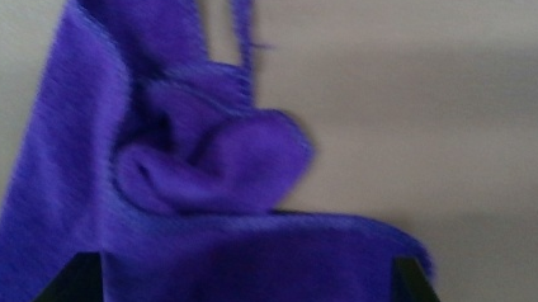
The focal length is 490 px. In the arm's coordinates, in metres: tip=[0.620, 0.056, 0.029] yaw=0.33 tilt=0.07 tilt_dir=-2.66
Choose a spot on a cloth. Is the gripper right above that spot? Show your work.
Cloth: pixel (151, 164)
Where the gripper would land: (258, 238)
Offset right in the picture ≈ -0.027 m
Offset up in the picture ≈ 0.040 m
Picture right, in the arm's axes = (cos(yaw), sin(yaw)) = (cos(0.33), sin(0.33)) = (0.946, 0.324)
Picture up, in the arm's axes = (-sin(yaw), cos(yaw)) = (-0.324, 0.946)
Move = offset right × picture right + offset up × picture up = -0.027 × (0.946, 0.324) + 0.040 × (-0.324, 0.946) = (-0.039, 0.029) m
Goal = tip + move = (0.620, 0.056) + (-0.039, 0.029) = (0.581, 0.085) m
Distance to move = √((-0.039)² + 0.029²) = 0.049 m
Lined up (within 0.02 m)? 0.049 ≥ 0.02, so no
